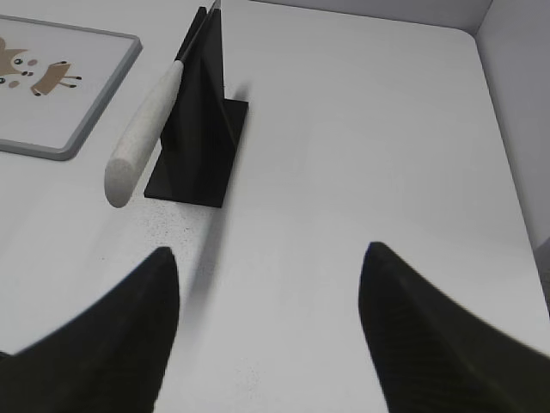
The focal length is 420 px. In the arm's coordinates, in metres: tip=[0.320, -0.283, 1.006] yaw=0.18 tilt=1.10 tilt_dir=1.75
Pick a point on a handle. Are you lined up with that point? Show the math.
Handle: at (143, 132)
Spot straight below the gripper: below the image
Gap right in the image: about -0.079 m
Gap up in the image: about 0.145 m
Image right, in the arm's axes = (cos(yaw), sin(yaw)) = (cos(0.18), sin(0.18)) = (0.984, 0.179)
Image up, in the arm's axes = (-sin(yaw), cos(yaw)) = (-0.179, 0.984)
Move = gap right * image right + gap up * image up = -0.079 * (0.984, 0.179) + 0.145 * (-0.179, 0.984) = (-0.104, 0.129) m
Target = tip + move = (0.320, -0.283) + (-0.104, 0.129) = (0.216, -0.154) m
Distance to move = sqrt((-0.104)^2 + 0.129^2) = 0.166 m
Lined up (within 0.02 m)? 0.166 >= 0.02, so no
